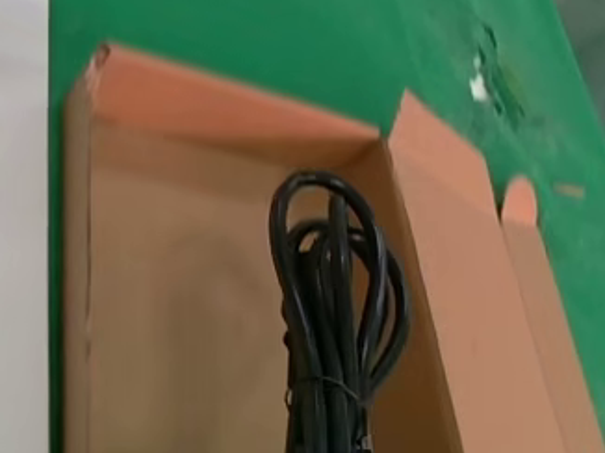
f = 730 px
### Looking at this photo, what's the depth of pixel <75, 69>?
A. 37.3 centimeters B. 23.8 centimeters
A.

### Depth reading at pixel <173, 101>?
A. 59.5 centimeters B. 95.6 centimeters C. 153.4 centimeters D. 37.1 centimeters
D.

### Can you tell if the brown box floor at <158, 327> is more than 55 centimeters away from the camera?
A. Yes B. No
B.

### How far is pixel <466, 349> from where the picture was taken?
A. 41.4 centimeters B. 73.5 centimeters
A.

### How far off is pixel <54, 413> from whoever took this picture?
A. 14.1 centimeters B. 29.3 centimeters
B.

